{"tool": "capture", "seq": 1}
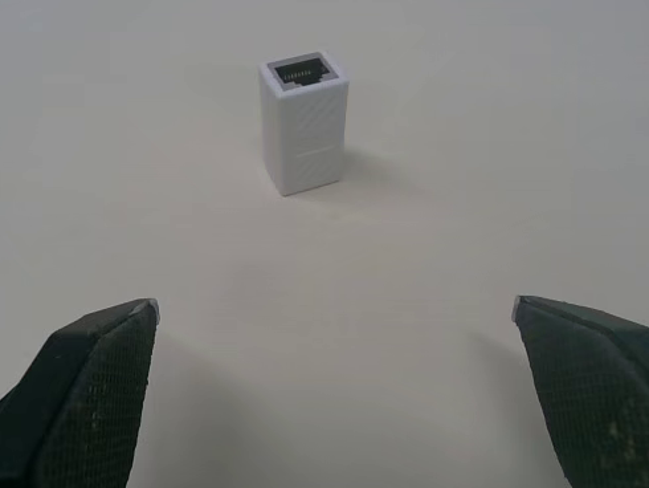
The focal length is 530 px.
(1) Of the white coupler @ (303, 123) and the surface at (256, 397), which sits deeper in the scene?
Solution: the white coupler @ (303, 123)
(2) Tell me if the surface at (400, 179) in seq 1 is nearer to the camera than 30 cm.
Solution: yes
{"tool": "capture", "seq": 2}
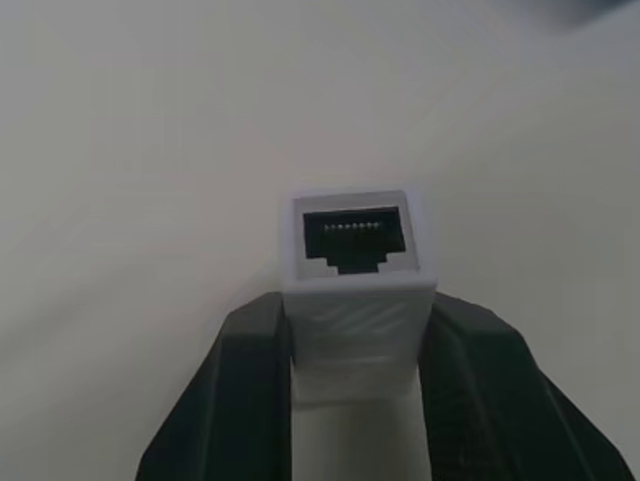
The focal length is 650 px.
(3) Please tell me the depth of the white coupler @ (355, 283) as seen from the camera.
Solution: 8.4 cm
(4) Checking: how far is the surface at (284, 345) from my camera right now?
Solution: 8.3 cm
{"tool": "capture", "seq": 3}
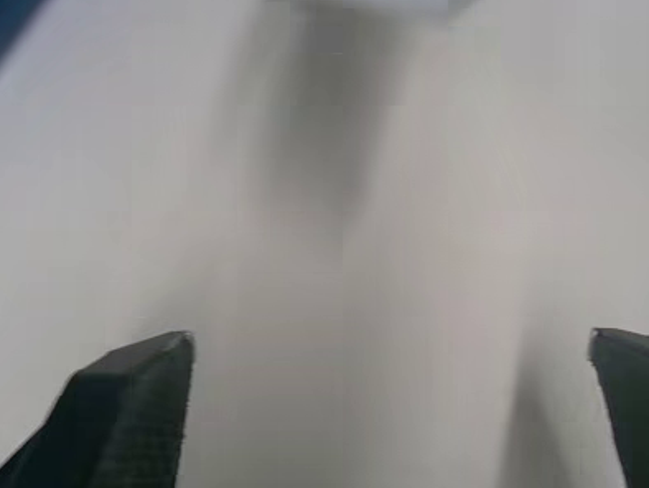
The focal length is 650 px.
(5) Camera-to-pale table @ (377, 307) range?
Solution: 13.0 cm
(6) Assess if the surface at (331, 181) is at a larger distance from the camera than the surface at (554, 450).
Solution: yes
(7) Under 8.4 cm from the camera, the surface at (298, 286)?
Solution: no
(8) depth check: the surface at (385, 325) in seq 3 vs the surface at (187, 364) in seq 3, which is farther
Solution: the surface at (385, 325) in seq 3
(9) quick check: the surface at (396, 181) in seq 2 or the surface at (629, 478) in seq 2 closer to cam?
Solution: the surface at (629, 478) in seq 2
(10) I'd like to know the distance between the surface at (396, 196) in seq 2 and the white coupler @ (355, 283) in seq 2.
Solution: 1.4 cm
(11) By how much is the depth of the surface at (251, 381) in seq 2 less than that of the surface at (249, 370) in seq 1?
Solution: 4.5 cm
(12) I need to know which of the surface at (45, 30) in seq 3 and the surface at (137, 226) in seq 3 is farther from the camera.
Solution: the surface at (45, 30) in seq 3
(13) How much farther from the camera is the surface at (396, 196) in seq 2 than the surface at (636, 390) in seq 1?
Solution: 2.4 cm
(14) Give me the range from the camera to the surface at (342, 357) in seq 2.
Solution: 9.8 cm
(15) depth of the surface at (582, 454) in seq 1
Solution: 7.8 cm
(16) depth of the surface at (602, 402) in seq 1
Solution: 7.3 cm
